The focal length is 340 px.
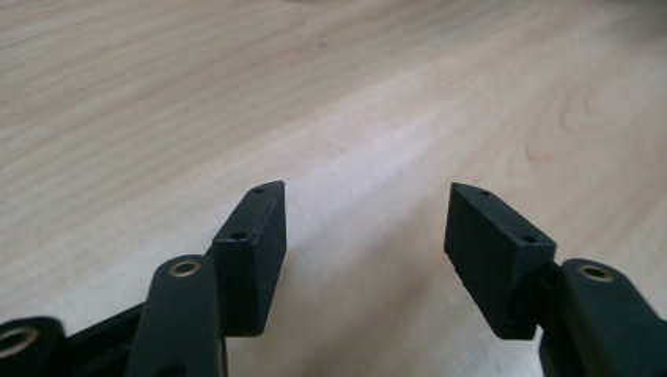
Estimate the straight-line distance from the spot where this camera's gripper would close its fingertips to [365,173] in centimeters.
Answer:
2.8

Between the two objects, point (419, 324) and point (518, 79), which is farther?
point (518, 79)

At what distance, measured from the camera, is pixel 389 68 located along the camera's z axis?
0.173 m

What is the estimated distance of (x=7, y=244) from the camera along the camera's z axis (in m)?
0.111

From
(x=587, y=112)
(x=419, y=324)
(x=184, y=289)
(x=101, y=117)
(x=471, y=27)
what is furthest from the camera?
(x=471, y=27)

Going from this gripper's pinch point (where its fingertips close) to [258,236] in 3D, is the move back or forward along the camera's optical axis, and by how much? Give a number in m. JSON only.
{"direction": "back", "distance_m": 0.042}

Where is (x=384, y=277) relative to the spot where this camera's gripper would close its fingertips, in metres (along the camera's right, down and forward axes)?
(0.008, 0.023, 0.003)

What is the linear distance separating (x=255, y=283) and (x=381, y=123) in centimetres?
10.2

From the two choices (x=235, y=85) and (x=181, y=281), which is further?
(x=235, y=85)

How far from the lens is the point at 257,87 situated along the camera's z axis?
0.158m

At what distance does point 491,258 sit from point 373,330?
4.8 centimetres

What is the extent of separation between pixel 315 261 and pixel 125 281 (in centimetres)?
6.1

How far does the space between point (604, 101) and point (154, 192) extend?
0.216 metres

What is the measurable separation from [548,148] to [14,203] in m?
0.213

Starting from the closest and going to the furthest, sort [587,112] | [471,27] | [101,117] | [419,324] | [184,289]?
[184,289] < [419,324] < [101,117] < [587,112] < [471,27]

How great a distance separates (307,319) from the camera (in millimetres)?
107

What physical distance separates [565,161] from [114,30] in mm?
225

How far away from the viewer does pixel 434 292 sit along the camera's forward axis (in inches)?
4.51

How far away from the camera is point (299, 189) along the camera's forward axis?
0.431ft

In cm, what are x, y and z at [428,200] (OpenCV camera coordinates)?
(3.7, 0.4, 13.4)

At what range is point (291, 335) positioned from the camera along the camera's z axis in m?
0.104

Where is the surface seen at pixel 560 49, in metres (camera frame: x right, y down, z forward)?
(0.130, -0.080, 0.193)

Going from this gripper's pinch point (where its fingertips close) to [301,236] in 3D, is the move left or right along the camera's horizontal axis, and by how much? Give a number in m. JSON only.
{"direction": "left", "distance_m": 0.021}

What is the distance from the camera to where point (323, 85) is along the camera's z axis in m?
0.162

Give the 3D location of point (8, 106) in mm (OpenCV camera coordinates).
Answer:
(-135, -34, 140)

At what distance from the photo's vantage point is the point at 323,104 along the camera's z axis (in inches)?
6.12

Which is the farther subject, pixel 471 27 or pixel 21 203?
pixel 471 27
